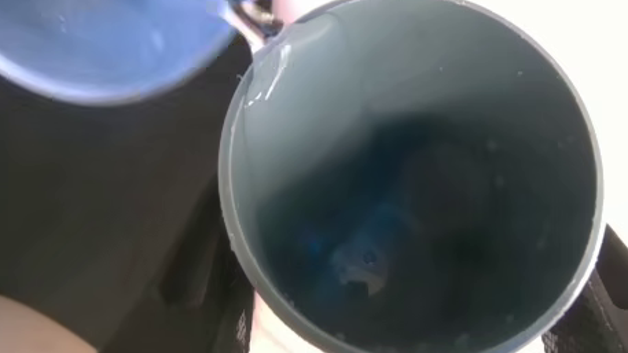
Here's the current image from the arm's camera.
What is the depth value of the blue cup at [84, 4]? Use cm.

13.4

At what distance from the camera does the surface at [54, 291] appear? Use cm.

26.8

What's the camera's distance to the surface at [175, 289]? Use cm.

8.3

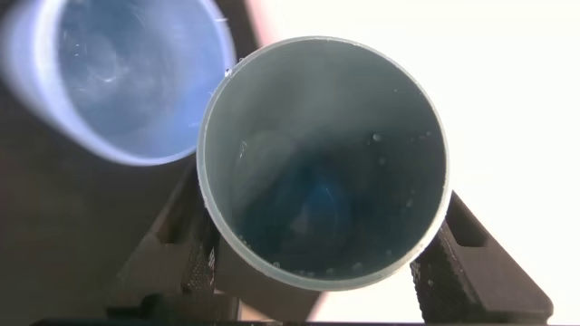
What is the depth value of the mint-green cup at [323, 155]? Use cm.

13.3

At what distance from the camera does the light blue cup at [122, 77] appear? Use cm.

19.1

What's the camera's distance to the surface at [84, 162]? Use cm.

19.6

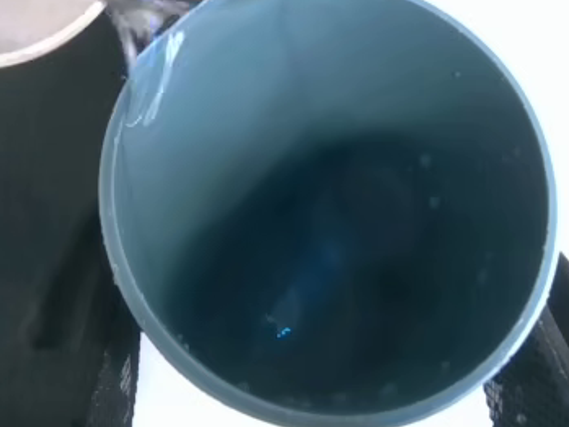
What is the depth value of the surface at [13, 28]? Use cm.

12.3

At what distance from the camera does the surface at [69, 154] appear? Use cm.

29.3

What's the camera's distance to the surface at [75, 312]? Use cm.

8.1

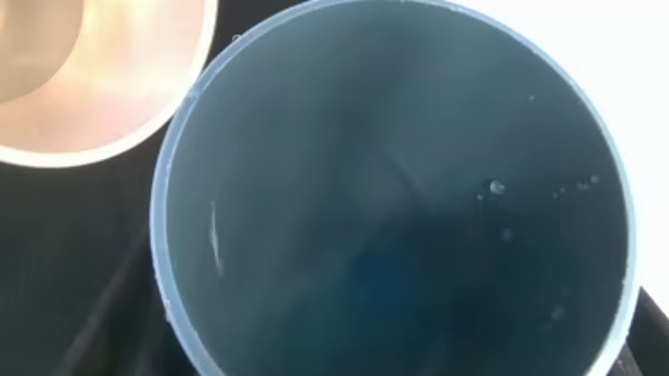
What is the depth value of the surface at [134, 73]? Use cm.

15.6

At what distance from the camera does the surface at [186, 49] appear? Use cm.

14.6

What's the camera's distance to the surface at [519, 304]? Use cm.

10.5

